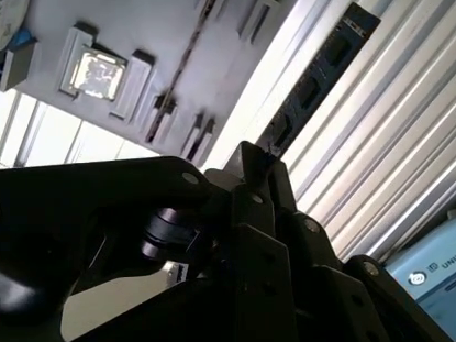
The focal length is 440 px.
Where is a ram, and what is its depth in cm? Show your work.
Location: (321, 74)
Endpoints: (267, 148), (367, 11)
Size in the image = √((367 − 267)² + (148 − 11)²) = 170 px
Physical size ≈ 5.4 cm
Distance from the camera = focal length × physical size / size in the image = 440 × 5.4 / 170 = 14.0 cm
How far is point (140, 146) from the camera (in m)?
0.381
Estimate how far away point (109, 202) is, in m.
0.088
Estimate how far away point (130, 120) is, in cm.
35.3
